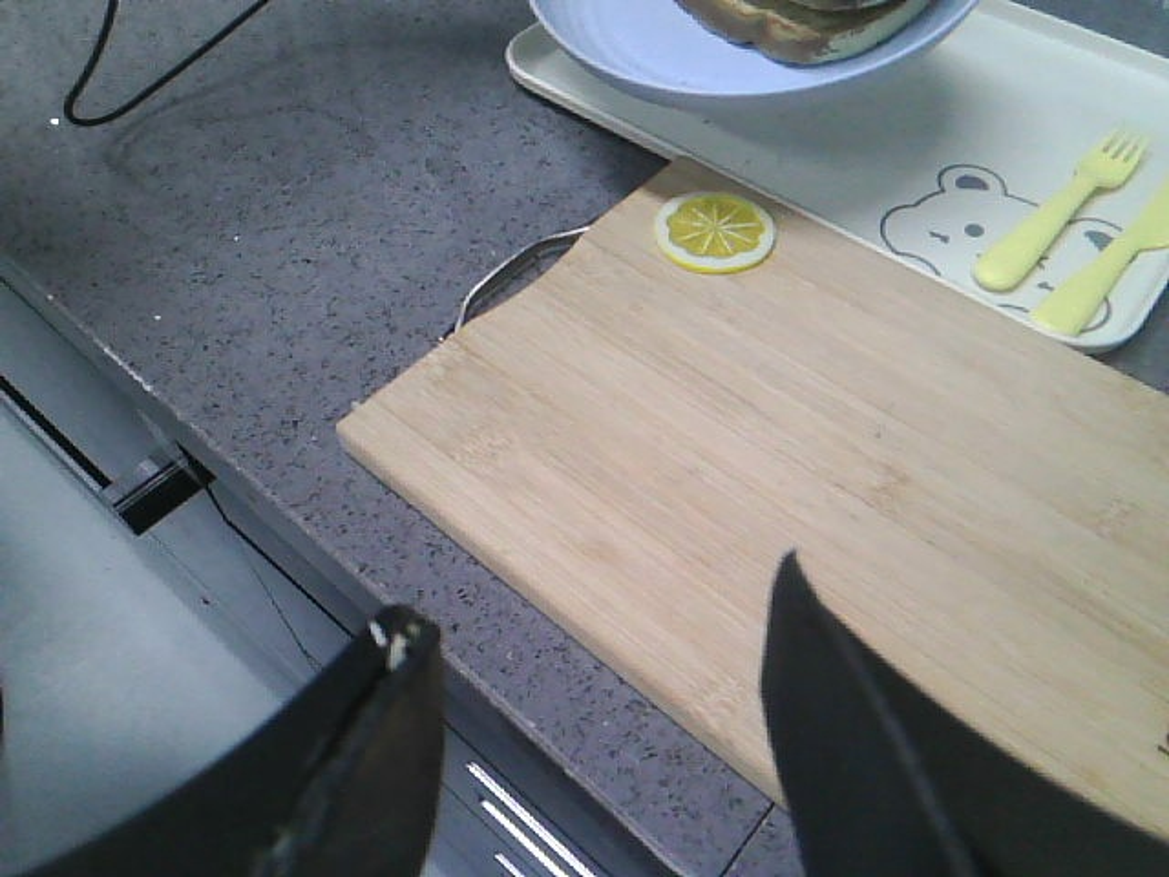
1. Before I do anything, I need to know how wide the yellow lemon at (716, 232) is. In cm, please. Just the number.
5.8
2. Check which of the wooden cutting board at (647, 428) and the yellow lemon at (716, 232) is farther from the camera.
yellow lemon
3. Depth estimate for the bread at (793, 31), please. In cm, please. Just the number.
43.8
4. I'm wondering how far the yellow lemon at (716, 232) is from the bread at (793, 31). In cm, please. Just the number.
10.4
